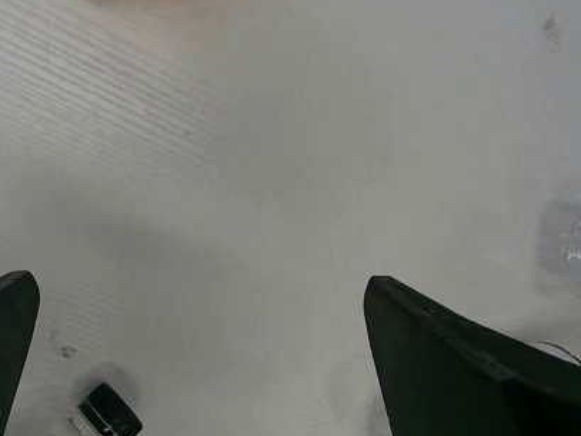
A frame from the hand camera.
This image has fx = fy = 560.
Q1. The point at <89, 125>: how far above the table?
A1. Its height is 0.000 m.

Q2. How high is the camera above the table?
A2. The camera is at 0.287 m.

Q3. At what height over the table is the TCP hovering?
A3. The drop is 0.147 m.

